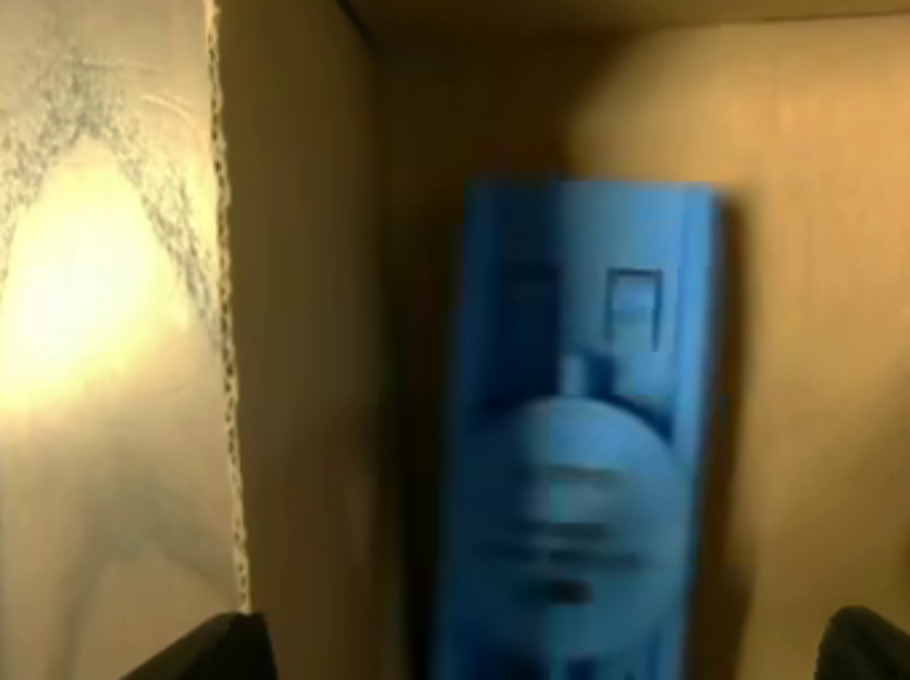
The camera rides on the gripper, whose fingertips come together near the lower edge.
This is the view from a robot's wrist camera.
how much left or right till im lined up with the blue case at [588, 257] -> 0.9 cm to the right, more or less.
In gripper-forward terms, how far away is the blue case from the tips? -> Estimated 9.7 cm.
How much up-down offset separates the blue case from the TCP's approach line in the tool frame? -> A correction of 1.7 cm up.
